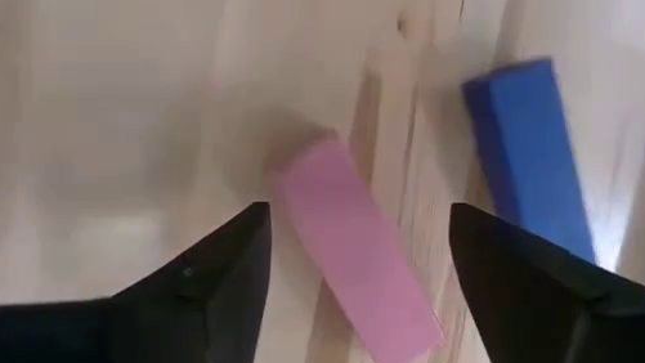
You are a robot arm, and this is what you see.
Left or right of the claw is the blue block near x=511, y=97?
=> right
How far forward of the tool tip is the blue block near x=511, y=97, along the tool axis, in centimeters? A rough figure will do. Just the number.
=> 3
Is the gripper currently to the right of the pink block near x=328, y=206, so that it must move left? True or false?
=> True.
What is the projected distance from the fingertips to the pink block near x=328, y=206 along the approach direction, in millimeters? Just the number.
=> 8
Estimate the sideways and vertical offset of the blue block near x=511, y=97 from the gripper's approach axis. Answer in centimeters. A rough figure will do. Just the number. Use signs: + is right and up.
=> (4, 3)
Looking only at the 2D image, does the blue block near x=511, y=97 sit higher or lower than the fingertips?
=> Higher.
